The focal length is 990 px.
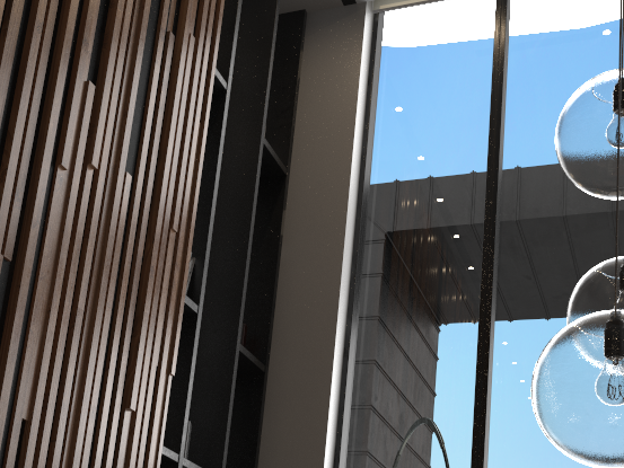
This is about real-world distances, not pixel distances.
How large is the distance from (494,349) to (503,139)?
4.60 ft

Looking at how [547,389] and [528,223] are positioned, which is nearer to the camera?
[547,389]

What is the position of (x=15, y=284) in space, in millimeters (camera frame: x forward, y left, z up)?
(3519, 1063, -175)

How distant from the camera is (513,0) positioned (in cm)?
700

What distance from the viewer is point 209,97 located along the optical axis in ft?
17.0

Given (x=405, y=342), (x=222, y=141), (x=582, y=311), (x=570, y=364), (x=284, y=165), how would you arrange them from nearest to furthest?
(x=570, y=364)
(x=582, y=311)
(x=222, y=141)
(x=405, y=342)
(x=284, y=165)

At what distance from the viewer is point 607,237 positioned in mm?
6022

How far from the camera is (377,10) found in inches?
282

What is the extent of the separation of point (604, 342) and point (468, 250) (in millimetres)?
4890

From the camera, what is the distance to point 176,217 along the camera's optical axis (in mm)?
4727

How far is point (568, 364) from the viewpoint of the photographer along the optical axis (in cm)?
144

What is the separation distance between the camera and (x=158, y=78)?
475 centimetres

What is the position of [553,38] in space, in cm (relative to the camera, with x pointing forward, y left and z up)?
(677, -151, 119)

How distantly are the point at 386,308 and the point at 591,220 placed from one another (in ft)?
4.27

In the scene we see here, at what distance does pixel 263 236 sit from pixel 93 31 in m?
2.48

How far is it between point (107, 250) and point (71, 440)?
819 millimetres

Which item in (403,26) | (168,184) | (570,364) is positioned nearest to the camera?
(570,364)

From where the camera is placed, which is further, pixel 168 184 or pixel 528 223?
pixel 528 223

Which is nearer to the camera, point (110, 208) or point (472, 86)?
point (110, 208)

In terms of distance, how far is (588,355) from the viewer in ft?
4.67

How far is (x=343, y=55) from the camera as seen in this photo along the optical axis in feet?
22.8

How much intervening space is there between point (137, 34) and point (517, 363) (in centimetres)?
286

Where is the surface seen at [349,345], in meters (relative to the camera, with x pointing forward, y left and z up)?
(6.15, -0.23, -0.69)
